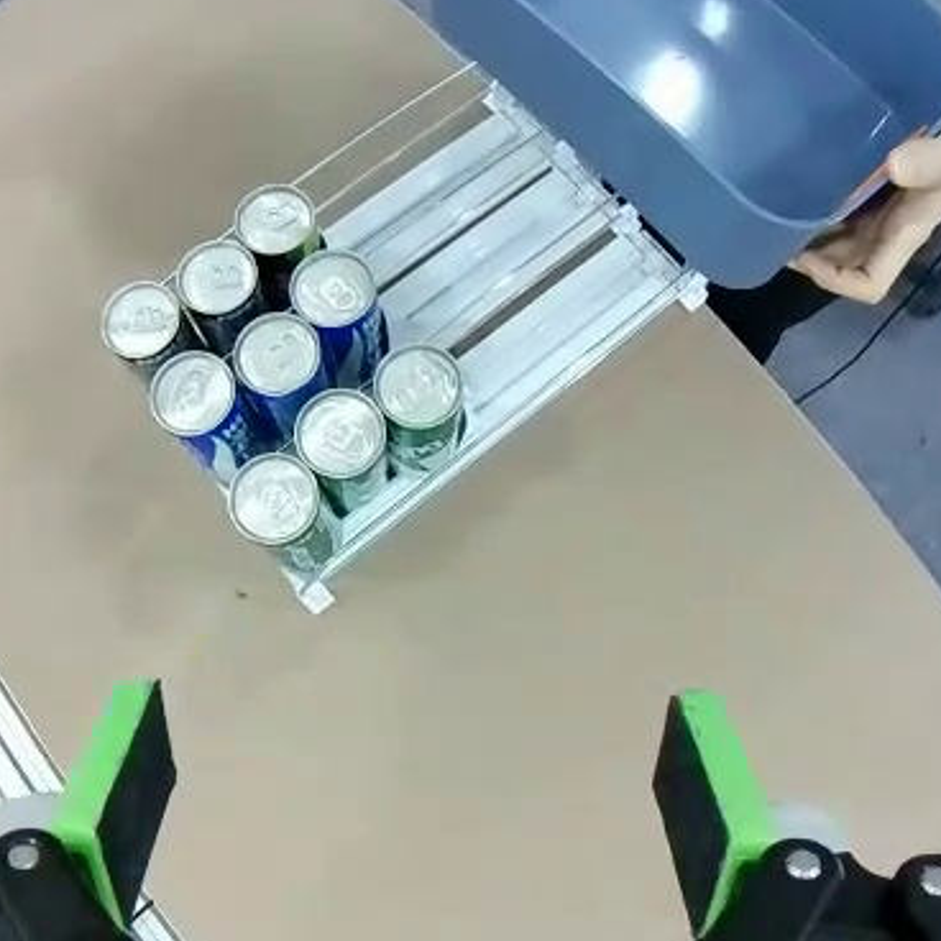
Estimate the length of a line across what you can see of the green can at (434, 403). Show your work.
Real size ~ 4.5 cm
Edge pixels: (388, 416), (465, 396)
Size in the image = sqrt((465 - 388)**2 + (416 - 396)**2) = 80 px
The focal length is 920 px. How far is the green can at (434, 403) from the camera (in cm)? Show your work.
Depth = focal length * real size / size in the image = 920 * 4.5 / 80 = 51.8 cm
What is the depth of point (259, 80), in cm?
74.4
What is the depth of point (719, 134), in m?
0.475
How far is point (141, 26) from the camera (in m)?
0.766
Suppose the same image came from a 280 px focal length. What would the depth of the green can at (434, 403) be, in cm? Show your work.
Depth = focal length * real size / size in the image = 280 * 4.5 / 80 = 15.8 cm
